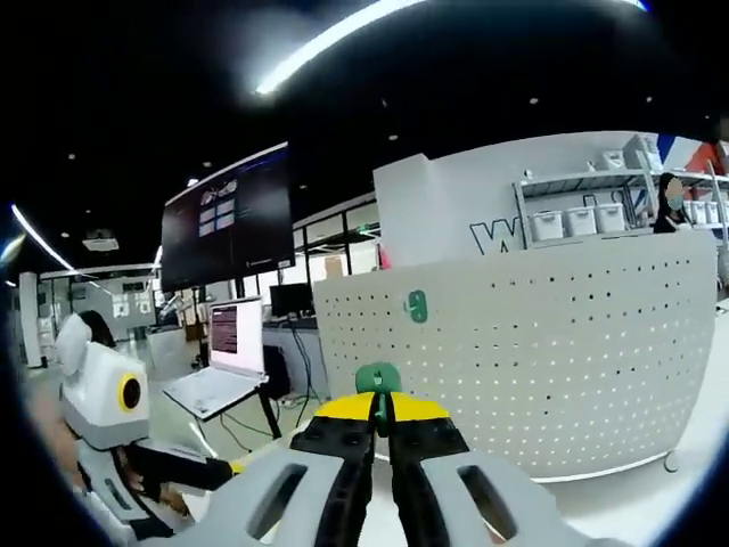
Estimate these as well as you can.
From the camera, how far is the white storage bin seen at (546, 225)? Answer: Close to 1.689 meters.
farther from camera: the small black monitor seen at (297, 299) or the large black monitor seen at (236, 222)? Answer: I'd go with the small black monitor.
